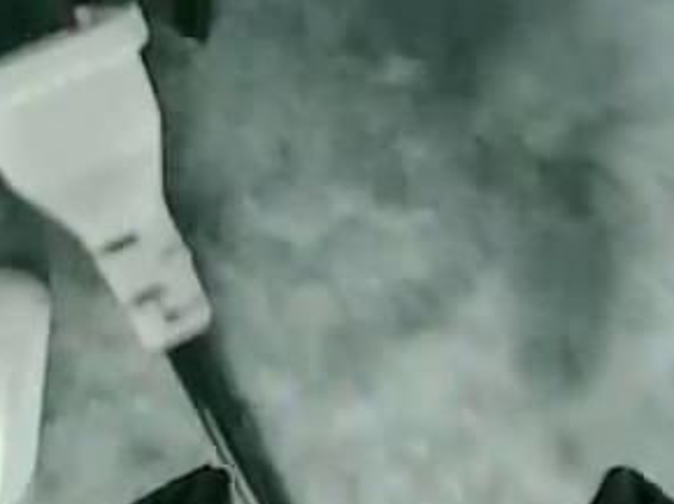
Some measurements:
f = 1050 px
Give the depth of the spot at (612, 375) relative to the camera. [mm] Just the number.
136
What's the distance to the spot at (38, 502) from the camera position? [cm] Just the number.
14
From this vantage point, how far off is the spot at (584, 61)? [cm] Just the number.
13
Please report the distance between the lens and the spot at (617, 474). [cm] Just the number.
12
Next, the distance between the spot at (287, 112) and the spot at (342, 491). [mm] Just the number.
51
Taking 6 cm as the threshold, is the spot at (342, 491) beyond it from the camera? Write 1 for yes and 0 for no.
1
